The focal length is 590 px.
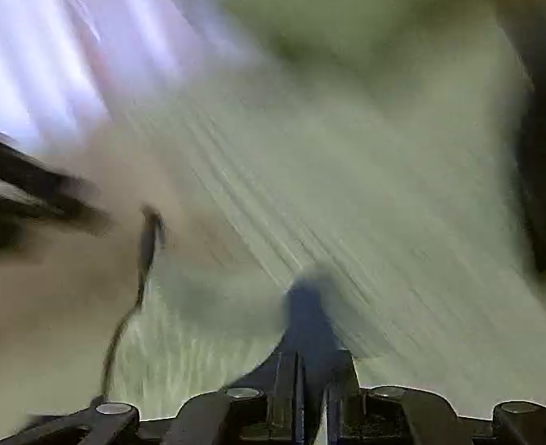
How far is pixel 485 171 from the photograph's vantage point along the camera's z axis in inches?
23.16

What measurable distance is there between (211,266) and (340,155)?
0.683ft

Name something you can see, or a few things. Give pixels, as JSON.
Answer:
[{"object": "garment", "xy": [311, 300]}]

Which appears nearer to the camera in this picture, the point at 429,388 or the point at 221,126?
the point at 429,388

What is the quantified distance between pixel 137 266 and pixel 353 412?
55.1 centimetres

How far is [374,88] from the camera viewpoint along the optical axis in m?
0.791

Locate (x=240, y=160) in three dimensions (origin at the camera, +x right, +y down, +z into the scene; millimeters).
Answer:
(-43, -81, 774)

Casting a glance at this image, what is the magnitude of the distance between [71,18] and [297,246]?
93.4cm

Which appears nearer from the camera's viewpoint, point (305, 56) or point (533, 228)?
point (533, 228)

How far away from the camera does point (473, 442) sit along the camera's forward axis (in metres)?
0.078

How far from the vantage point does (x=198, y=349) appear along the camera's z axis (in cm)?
51.6

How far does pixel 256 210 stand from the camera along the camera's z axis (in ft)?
2.202

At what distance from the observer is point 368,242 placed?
56.6cm

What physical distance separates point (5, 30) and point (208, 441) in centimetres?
137.4

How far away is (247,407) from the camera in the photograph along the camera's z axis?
0.313 feet

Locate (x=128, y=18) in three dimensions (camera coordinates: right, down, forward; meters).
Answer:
(-0.333, -0.461, 1.263)

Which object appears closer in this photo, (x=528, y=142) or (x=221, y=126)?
(x=528, y=142)

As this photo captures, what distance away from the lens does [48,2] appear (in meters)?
1.204
